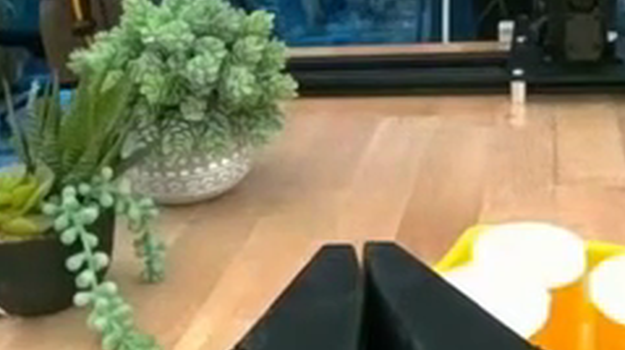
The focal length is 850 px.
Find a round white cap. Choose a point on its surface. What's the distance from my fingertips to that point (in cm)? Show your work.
Where the fingertips would meet: at (356, 281), depth ~ 11.0 cm
Round white cap: at (534, 246), depth ~ 34.9 cm
Ahead = object depth - fingertip depth = 34.9 - 11.0 = 23.9 cm
Right of the fingertips ~ 9.6 cm
Down from the fingertips ~ 2.8 cm
Straight-line distance = sqrt(ahead**2 + right**2 + down**2) = sqrt(23.9**2 + 9.6**2 + 2.8**2) = 25.9 cm
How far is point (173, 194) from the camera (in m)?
0.580
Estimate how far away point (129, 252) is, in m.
0.537
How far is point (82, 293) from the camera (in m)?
0.442
